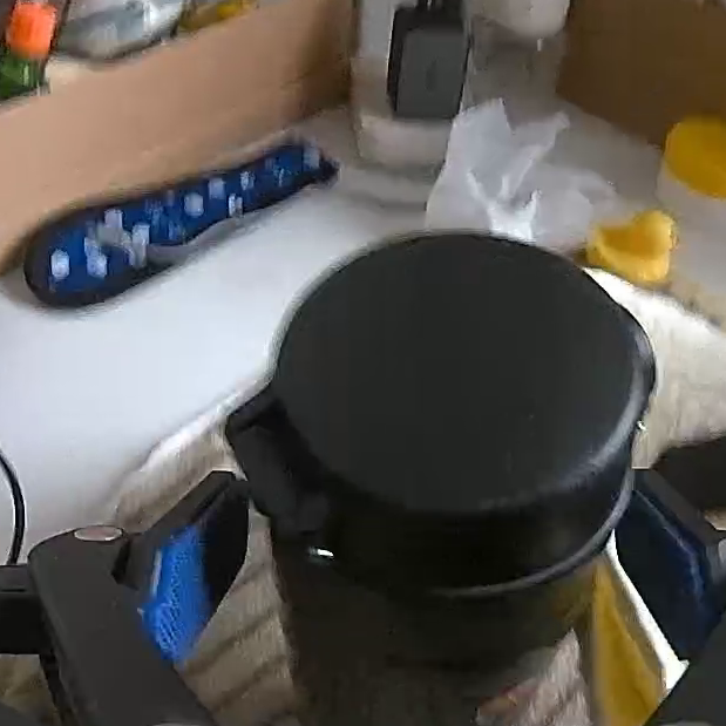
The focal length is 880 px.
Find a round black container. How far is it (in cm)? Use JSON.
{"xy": [432, 450], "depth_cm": 10.5}
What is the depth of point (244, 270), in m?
0.457
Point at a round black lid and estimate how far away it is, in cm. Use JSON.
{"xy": [458, 382], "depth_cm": 11.2}
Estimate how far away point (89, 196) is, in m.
0.450
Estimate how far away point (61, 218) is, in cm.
43.4
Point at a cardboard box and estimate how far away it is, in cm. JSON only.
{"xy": [653, 59], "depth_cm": 56.6}
